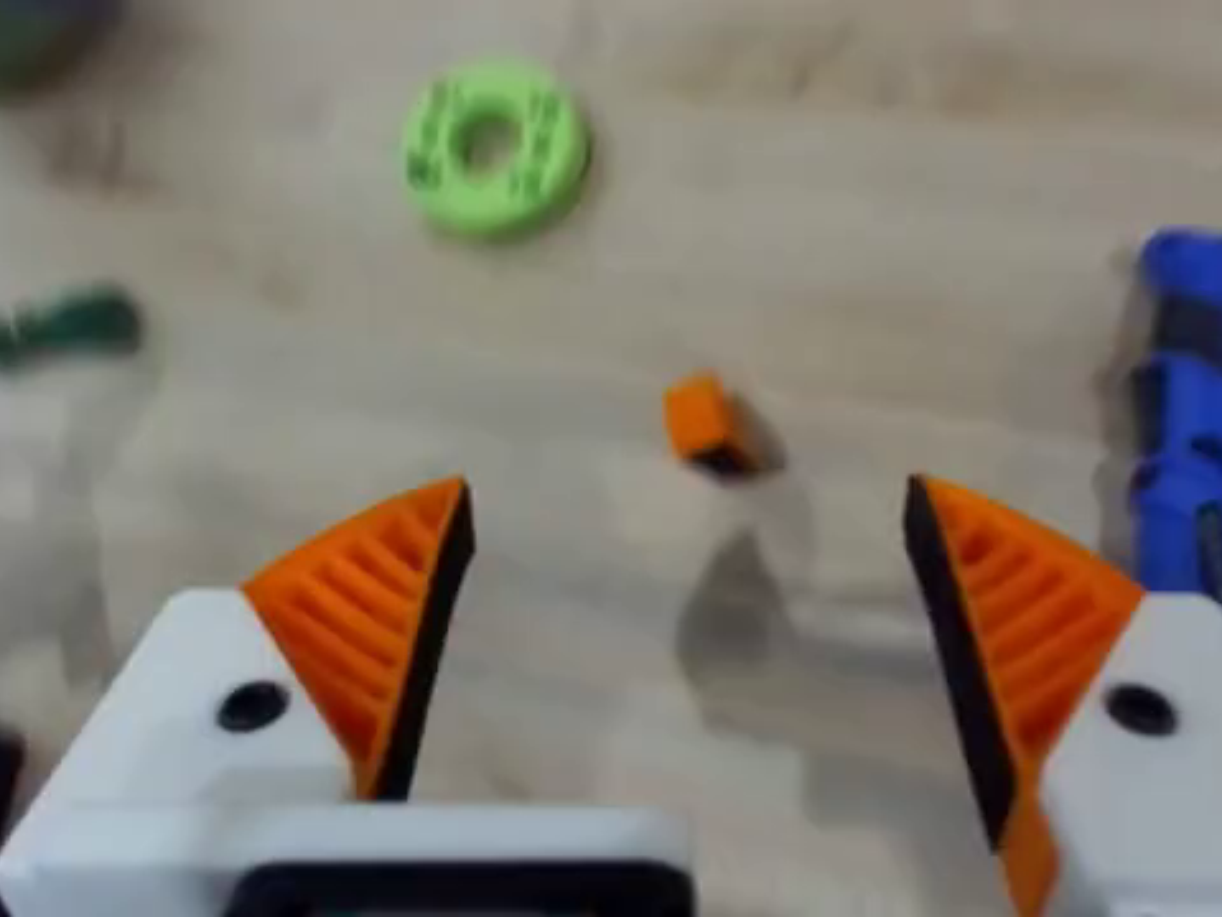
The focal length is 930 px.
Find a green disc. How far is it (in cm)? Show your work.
Position in the image: (495, 141)
Endpoints: (403, 150), (586, 150)
Span in the image = 586 - 403 = 183 px
True span ≈ 8.9 cm
Distance from the camera = focal length × true span / span in the image = 930 × 8.9 / 183 = 45.2 cm
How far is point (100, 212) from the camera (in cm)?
49.8
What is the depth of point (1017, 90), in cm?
41.0
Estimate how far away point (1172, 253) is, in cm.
35.5
